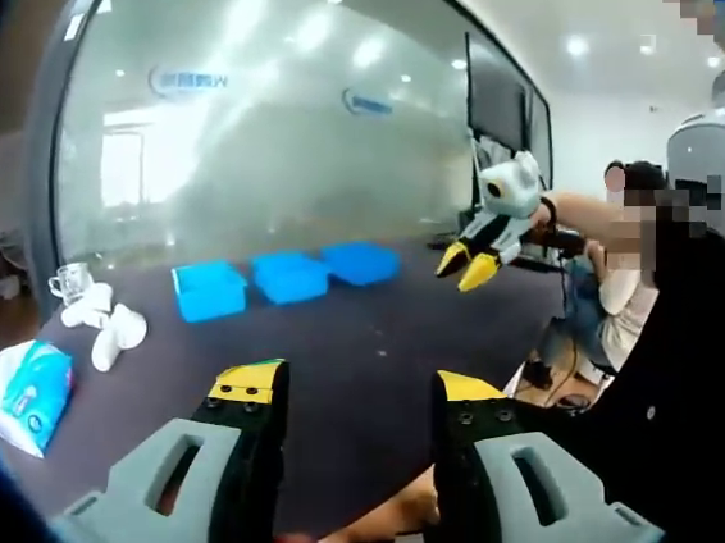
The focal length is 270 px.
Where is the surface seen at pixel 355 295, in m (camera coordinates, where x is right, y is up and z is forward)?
(-0.013, -0.045, 0.513)

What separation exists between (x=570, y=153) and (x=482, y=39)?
2.05 metres

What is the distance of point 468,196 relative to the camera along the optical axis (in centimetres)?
147.0

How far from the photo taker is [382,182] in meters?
1.02

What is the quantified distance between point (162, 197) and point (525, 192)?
0.77m

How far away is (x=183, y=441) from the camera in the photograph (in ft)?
0.16

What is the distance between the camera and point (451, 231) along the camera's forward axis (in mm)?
1422

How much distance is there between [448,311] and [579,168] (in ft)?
11.50

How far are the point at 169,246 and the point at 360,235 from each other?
0.67 meters

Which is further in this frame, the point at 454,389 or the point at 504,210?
the point at 504,210

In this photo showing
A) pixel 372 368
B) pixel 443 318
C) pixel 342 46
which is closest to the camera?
pixel 372 368

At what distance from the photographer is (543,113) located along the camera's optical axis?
2.34 m

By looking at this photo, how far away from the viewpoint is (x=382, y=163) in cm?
99.0

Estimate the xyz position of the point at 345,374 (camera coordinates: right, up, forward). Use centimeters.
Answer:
(-1.9, -11.5, 28.7)

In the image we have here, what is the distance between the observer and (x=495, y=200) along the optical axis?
324 millimetres

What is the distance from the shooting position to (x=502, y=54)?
1.62 metres

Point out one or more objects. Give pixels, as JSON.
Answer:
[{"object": "tissue pack", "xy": [31, 383]}]

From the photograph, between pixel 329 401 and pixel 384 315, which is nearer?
pixel 329 401
